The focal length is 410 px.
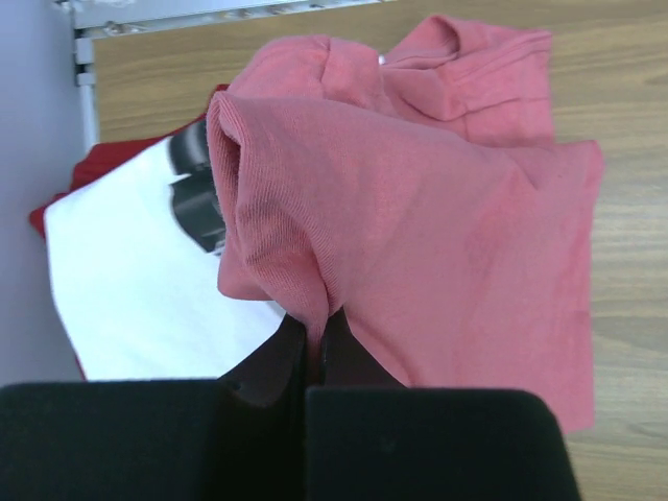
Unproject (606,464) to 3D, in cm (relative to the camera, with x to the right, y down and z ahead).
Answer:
(19.5, 15.1, 29.1)

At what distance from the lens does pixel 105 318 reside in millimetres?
286

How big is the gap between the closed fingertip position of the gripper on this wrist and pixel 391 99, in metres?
0.146

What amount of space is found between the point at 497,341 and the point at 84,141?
0.385 meters

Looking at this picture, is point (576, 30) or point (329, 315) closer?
point (329, 315)

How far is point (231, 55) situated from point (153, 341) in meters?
0.218

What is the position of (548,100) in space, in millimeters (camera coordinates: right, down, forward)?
(137, -100, 262)

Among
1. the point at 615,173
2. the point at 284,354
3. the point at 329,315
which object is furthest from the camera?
the point at 615,173

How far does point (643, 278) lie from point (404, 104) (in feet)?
0.657

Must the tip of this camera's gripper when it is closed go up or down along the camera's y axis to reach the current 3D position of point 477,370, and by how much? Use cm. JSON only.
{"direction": "down", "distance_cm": 4.9}

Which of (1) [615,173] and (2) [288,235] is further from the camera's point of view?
(1) [615,173]

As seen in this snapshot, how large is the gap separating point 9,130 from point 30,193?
49 mm

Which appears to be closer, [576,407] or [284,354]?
[284,354]

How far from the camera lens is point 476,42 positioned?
0.827 feet

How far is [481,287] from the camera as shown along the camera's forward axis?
9.23 inches

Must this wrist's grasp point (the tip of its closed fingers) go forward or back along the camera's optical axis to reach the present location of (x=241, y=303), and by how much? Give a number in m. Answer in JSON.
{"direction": "forward", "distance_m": 0.116}

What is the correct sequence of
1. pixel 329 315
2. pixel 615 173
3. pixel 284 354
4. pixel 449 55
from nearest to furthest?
pixel 284 354 < pixel 329 315 < pixel 449 55 < pixel 615 173

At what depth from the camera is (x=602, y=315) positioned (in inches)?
11.08

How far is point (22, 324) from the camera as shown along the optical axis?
1.063 feet

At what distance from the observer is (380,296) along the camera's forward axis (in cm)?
15.4

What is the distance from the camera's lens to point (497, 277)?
0.237 m

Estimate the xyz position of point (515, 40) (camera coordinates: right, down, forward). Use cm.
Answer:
(11.1, -13.5, 25.3)

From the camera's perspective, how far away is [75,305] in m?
0.293

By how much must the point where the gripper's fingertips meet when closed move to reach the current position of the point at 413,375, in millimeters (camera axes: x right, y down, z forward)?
(39, 32, 23)

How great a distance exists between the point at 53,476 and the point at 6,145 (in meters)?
0.379

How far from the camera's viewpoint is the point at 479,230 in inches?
8.81
